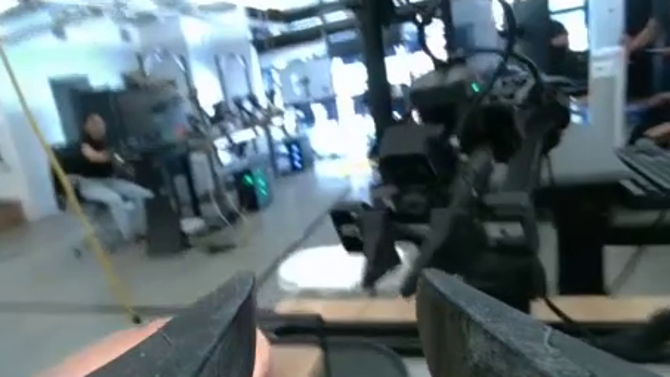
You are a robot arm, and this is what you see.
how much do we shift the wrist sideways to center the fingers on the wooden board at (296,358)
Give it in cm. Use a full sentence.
Seen from the wrist camera, the wooden board at (296,358) is offset from the fingertips by 1.0 centimetres left.
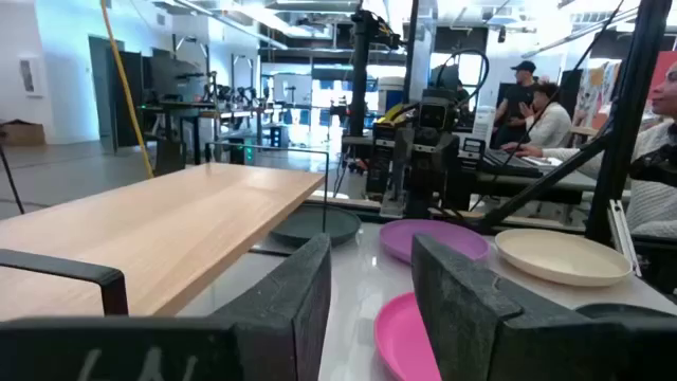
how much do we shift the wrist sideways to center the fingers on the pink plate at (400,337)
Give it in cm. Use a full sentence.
Seen from the wrist camera, the pink plate at (400,337) is offset from the fingertips by 5.6 centimetres right.
